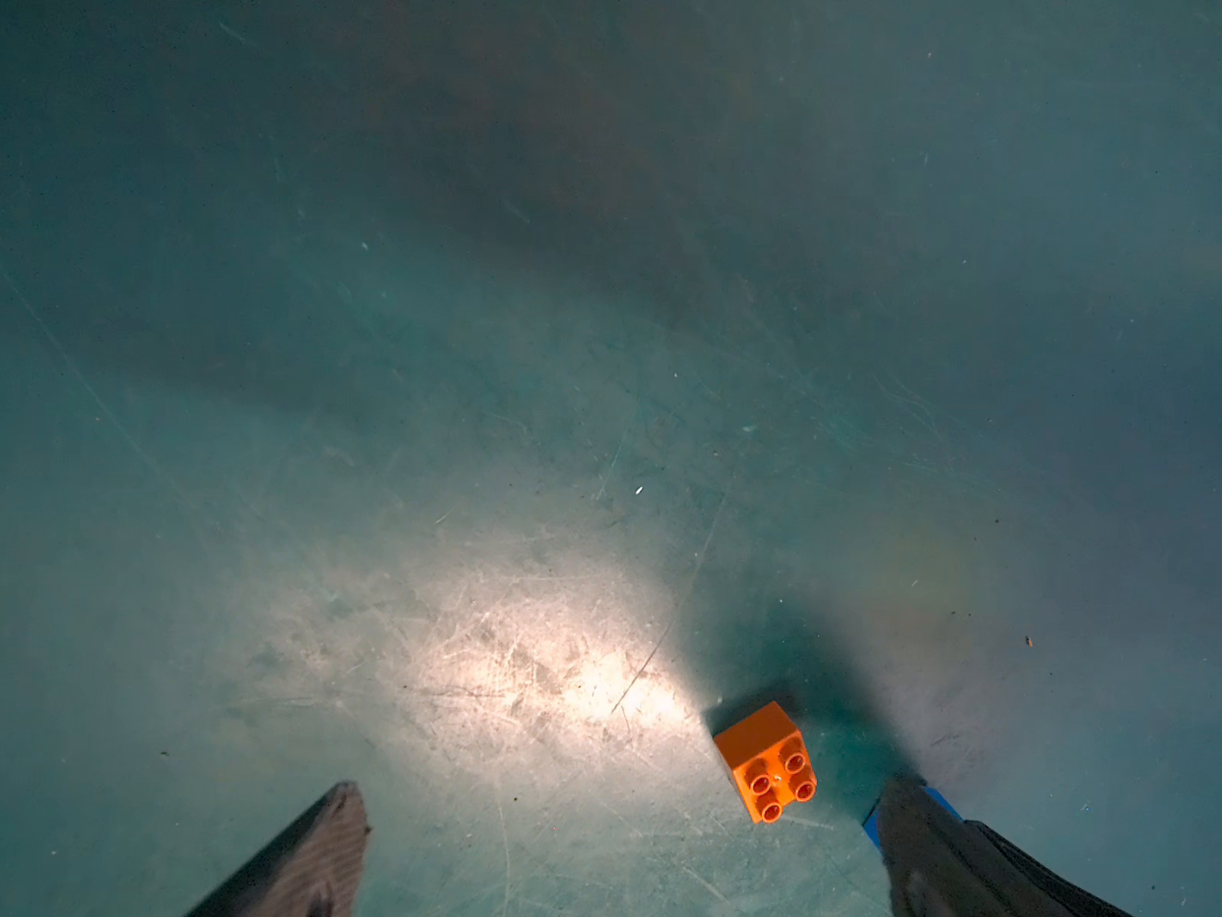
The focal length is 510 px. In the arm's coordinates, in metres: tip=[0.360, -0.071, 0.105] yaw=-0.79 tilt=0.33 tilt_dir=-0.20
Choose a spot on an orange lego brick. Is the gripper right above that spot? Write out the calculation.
Orange lego brick: at (764, 753)
Going straight down, the gripper lands at: (551, 561)
Gap right in the picture ≈ 0.080 m
Gap up in the picture ≈ -0.080 m
Picture right, in the arm's axes = (cos(yaw), sin(yaw)) = (cos(-0.79), sin(-0.79)) = (0.704, -0.710)
Picture up, in the arm's axes = (-sin(yaw), cos(yaw)) = (0.710, 0.704)
Move = gap right × picture right + gap up × picture up = 0.080 × (0.704, -0.710) + (-0.080) × (0.710, 0.704) = (0.000, -0.113) m
Goal = tip + move = (0.360, -0.071) + (0.000, -0.113) = (0.360, -0.184) m
Length of the move = √(0.000² + (-0.113)²) = 0.113 m
Lined up (within 0.02 m)? 0.113 ≥ 0.02, so no
